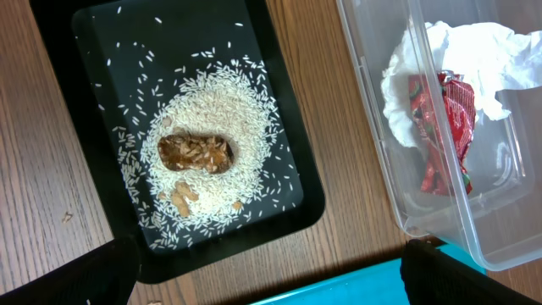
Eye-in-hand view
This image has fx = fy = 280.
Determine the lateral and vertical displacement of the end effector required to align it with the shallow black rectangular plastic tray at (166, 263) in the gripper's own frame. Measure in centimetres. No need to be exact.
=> 10 centimetres left and 14 centimetres down
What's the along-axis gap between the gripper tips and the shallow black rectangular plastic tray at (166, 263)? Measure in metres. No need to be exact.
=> 0.12 metres
